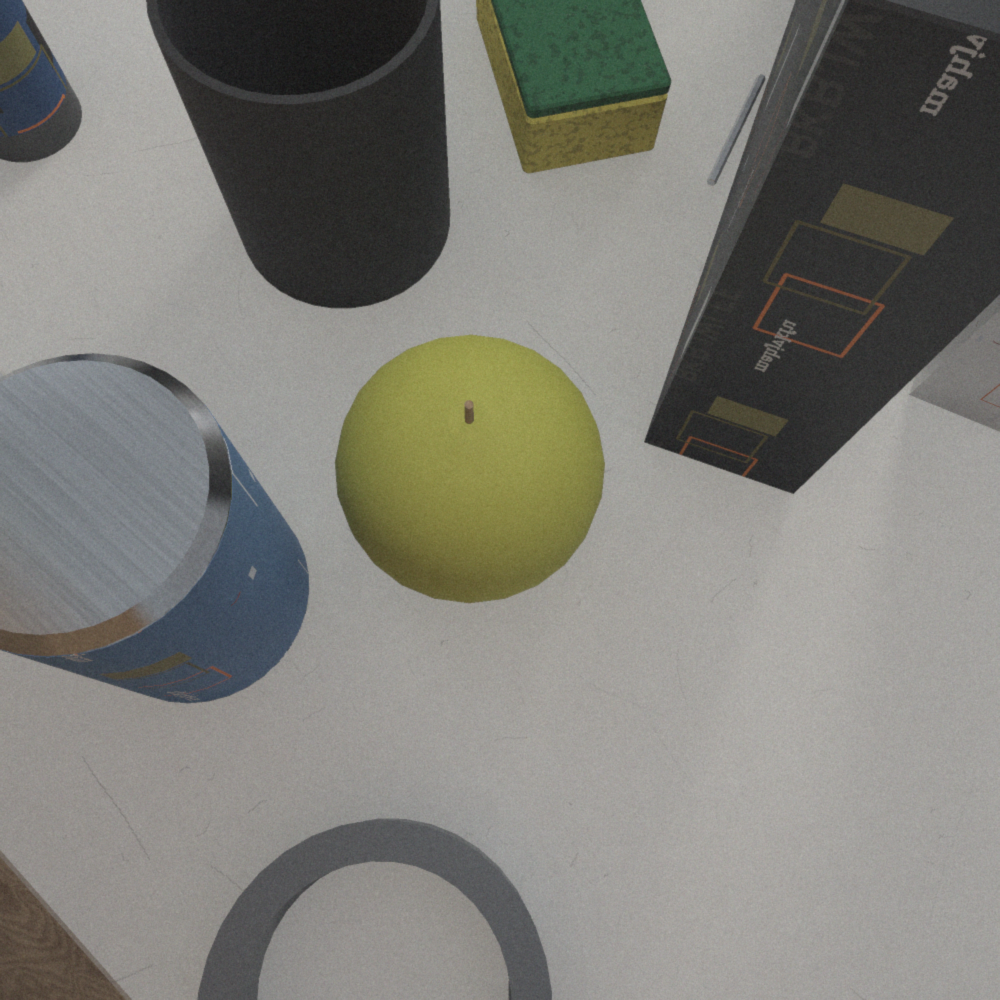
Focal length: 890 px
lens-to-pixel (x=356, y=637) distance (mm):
305
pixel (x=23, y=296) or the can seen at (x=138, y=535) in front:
can seen at (x=138, y=535)
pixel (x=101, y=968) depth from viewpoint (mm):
272
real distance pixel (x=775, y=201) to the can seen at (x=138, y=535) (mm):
159
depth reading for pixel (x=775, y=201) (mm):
194
